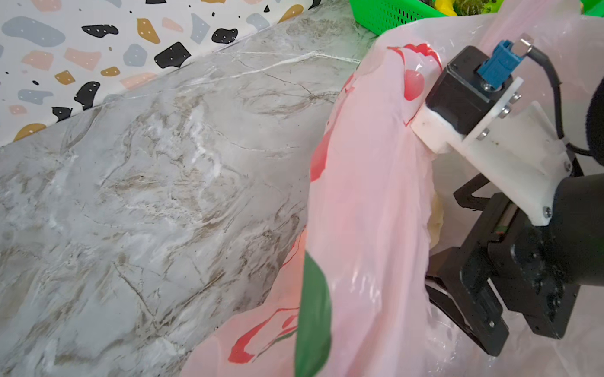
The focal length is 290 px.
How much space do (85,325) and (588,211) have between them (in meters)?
0.431

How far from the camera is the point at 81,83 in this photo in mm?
512

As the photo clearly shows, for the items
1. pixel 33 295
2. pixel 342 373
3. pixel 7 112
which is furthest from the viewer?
pixel 7 112

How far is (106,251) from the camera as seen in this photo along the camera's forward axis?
1.204 feet

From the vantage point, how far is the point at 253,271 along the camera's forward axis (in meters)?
0.319

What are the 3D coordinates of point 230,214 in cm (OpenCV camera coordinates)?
(-8.3, 3.0, 36.0)

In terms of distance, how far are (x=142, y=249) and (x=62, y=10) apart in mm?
337

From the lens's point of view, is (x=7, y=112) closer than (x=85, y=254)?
No

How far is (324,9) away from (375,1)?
153 mm

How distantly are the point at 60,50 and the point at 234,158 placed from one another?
0.308 metres

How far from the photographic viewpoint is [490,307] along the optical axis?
0.156m

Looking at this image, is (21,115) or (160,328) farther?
(21,115)

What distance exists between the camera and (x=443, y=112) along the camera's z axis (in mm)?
158

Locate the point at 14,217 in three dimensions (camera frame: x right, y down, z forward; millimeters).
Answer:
(-363, 34, 419)

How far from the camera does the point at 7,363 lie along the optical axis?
1.062 feet

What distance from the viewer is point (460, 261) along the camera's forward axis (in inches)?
6.01

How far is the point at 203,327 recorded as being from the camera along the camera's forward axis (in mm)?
300

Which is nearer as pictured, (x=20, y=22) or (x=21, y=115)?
(x=20, y=22)

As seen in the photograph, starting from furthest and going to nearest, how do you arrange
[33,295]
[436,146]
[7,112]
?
[7,112] → [33,295] → [436,146]

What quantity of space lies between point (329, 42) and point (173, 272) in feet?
1.309

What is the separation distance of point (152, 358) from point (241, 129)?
0.892 feet

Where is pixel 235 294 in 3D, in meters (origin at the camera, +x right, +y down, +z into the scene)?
(-0.067, 0.104, 0.310)

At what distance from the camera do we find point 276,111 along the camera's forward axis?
0.432m
